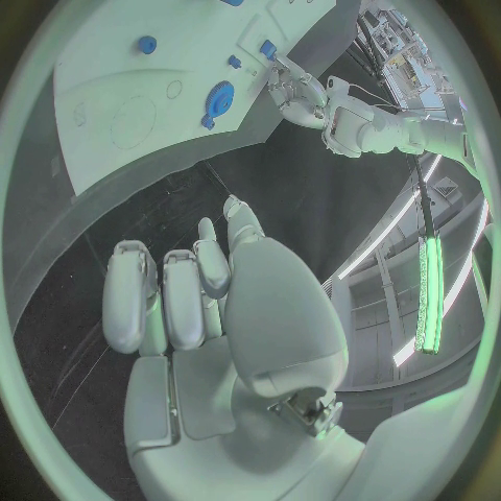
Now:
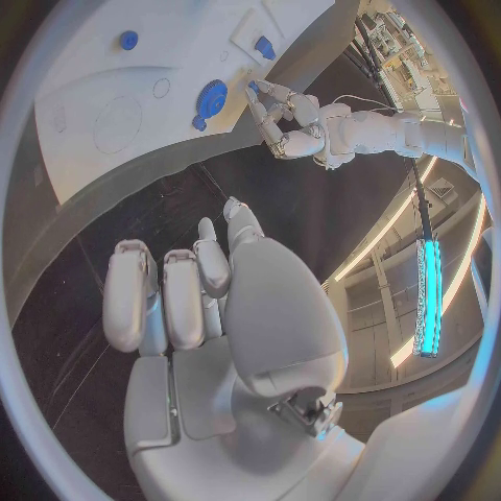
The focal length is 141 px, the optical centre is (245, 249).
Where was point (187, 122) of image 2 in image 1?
[196, 121]
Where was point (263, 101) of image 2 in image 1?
[268, 100]
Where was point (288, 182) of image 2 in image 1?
[292, 179]
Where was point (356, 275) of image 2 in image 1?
[360, 273]
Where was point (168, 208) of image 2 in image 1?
[174, 205]
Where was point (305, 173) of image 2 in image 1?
[309, 171]
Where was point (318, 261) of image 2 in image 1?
[321, 260]
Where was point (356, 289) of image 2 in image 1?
[360, 288]
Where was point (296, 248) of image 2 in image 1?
[300, 246]
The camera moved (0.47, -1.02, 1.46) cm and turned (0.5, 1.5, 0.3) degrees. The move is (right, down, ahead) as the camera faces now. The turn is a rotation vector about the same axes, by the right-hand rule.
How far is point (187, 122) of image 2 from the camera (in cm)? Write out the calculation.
Same point in image 1: (196, 121)
Lens distortion: too large to triangulate
Depth ≈ 19.7 cm
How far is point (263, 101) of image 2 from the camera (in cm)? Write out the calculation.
Same point in image 1: (268, 100)
Lens distortion: too large to triangulate
Depth ≈ 33.3 cm
